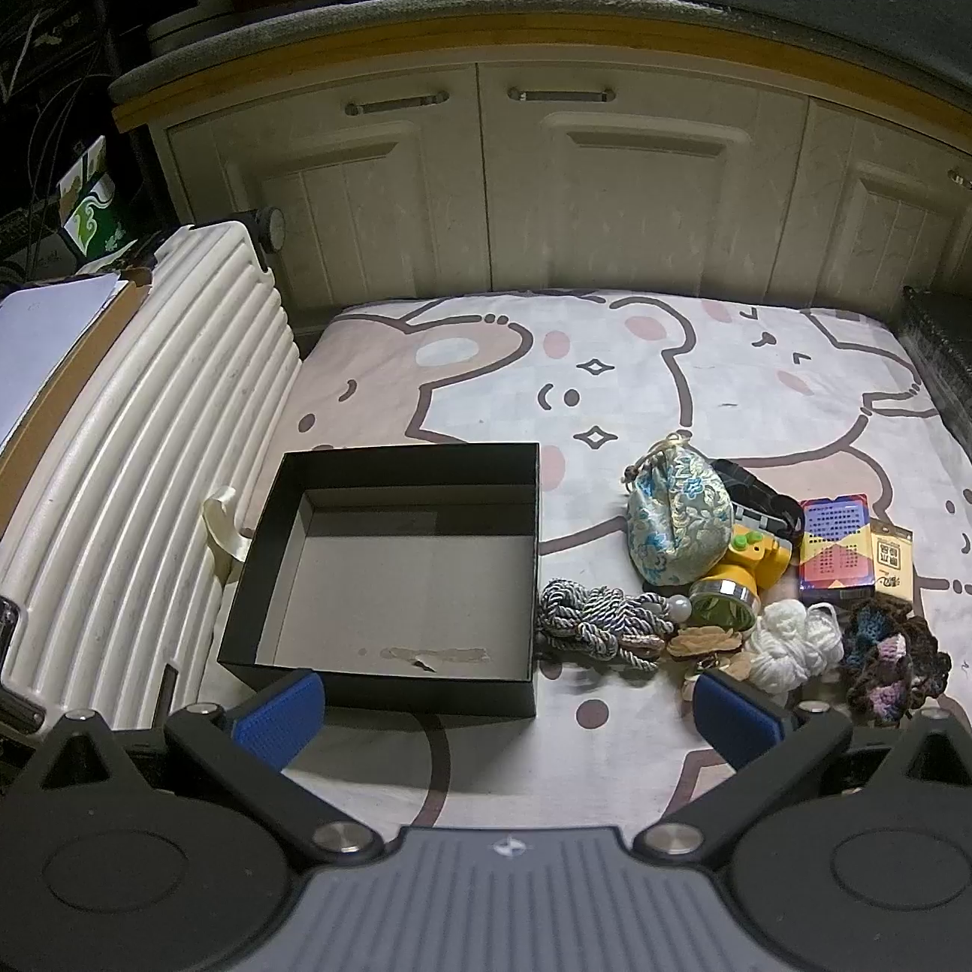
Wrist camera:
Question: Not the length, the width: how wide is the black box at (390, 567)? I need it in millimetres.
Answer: approx. 213 mm

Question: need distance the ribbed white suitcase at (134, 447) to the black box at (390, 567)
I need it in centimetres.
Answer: approx. 22.3 cm

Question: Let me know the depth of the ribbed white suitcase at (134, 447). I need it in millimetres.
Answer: approx. 348 mm

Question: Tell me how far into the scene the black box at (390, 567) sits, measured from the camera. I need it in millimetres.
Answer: approx. 419 mm

